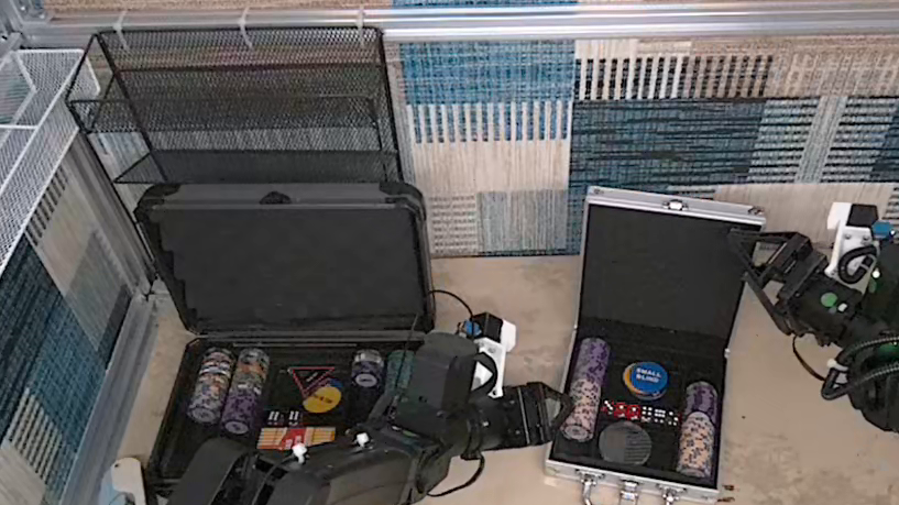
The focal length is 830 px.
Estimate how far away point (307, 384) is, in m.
1.073
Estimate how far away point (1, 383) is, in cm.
93.3
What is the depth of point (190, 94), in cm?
104.0
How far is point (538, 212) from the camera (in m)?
1.213
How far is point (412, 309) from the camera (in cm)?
105.2
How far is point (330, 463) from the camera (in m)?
0.616
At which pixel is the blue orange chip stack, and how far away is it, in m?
(205, 405), 1.022 m
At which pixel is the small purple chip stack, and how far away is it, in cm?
(366, 370), 105.8 cm
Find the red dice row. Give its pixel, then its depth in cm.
(612, 407), 104.1 cm
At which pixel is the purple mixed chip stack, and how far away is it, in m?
(241, 406), 1.021 m
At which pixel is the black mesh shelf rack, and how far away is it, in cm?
(193, 105), 105.5 cm
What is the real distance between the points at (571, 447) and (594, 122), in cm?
42.6
